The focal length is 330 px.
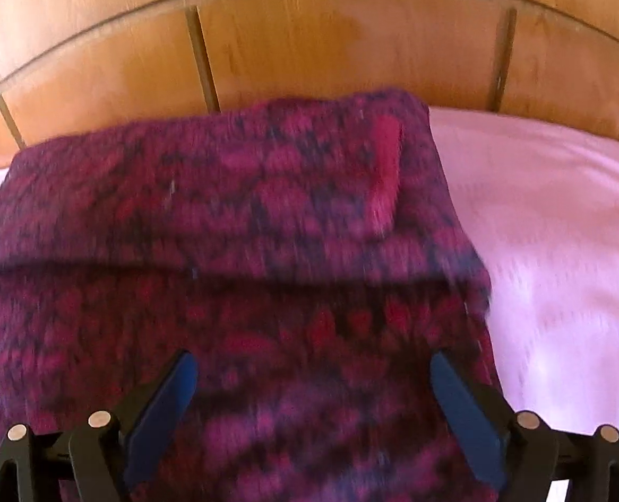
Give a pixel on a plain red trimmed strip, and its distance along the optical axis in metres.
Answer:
(386, 161), 0.148 metres

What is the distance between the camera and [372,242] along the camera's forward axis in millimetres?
133

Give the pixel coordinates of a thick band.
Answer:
[226, 199]

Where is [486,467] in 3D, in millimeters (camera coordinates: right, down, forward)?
(46, 55, 61)

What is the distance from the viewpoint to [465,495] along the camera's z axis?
0.255 ft

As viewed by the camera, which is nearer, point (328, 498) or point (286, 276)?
point (328, 498)

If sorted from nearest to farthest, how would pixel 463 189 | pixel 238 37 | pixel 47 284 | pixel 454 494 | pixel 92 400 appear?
pixel 454 494 → pixel 92 400 → pixel 47 284 → pixel 463 189 → pixel 238 37

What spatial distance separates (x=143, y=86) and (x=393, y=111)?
34.9 cm

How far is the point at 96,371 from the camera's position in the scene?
0.119 m

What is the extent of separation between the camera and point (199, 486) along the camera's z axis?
0.087 metres

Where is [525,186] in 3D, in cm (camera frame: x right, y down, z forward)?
(17.6, -5.5, 22.1)

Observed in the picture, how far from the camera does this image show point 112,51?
1.028 ft

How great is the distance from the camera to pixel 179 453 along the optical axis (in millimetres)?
95

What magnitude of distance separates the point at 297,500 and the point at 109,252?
0.146 meters

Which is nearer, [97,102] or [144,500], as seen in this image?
[144,500]

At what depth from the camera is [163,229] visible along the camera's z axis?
0.483 feet

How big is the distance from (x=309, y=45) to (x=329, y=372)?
364 millimetres

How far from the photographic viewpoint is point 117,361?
12.2 cm
